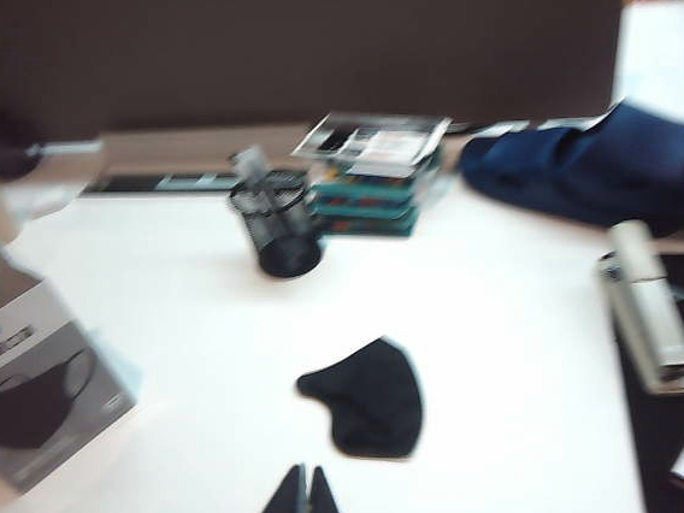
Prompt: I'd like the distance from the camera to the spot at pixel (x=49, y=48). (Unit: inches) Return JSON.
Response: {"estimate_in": 33.7}

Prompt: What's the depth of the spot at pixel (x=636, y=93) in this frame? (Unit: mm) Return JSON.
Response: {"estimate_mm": 803}

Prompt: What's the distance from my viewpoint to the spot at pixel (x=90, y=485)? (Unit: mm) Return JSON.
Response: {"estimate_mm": 474}

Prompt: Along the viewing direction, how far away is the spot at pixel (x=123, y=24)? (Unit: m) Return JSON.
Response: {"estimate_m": 0.799}

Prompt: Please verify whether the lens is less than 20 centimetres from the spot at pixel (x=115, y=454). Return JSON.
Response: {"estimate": false}

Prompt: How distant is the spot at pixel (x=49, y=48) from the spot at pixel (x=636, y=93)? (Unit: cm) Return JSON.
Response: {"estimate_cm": 88.3}

